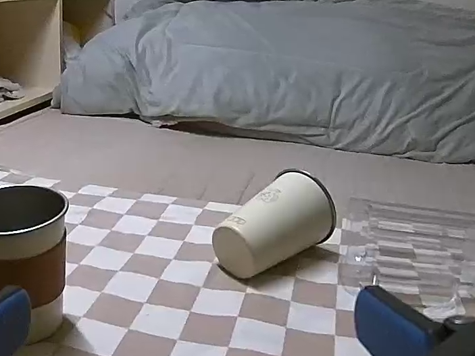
- Pushing the white cup at [274, 234] in a straight line until it touches the sleeved dark cup at [15, 248]: which way does the white cup at [274, 234] travel in the camera's view, left or right?
(A) right
(B) left
- (B) left
- If you widened the canvas to add room next to the white cup at [274, 234] on the side away from the sleeved dark cup at [15, 248], which edge would you extend, right or left?
(A) right
(B) left
- (A) right
